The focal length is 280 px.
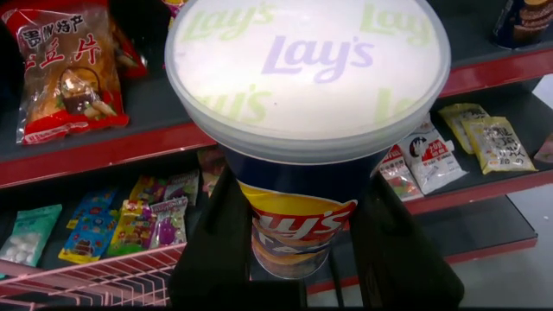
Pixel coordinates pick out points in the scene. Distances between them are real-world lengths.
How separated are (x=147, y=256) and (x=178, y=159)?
0.435 metres

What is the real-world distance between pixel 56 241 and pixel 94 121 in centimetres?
60.0

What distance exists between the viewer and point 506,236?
1031 millimetres

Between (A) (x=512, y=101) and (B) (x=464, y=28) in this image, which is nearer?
(B) (x=464, y=28)

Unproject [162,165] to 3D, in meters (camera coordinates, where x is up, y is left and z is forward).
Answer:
(-0.018, 0.363, 0.885)

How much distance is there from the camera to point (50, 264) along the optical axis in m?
0.769

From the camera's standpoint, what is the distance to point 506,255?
3.470 feet

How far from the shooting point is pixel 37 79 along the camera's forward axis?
0.439 m

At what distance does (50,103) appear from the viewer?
43.0 cm

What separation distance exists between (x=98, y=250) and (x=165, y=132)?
54.0 centimetres

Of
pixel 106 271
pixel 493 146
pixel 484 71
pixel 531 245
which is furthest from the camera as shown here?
pixel 531 245

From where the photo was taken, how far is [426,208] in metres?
0.741

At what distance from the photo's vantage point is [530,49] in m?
0.404

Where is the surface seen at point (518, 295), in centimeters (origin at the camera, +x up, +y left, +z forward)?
(-48.0, -85.2, 99.1)

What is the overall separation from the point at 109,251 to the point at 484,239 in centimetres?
124.0

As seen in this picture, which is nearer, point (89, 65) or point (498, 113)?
point (89, 65)

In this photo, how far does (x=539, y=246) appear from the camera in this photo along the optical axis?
3.510ft

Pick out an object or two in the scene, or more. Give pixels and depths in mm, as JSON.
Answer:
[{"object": "pink cart", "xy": [95, 281], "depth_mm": 564}]
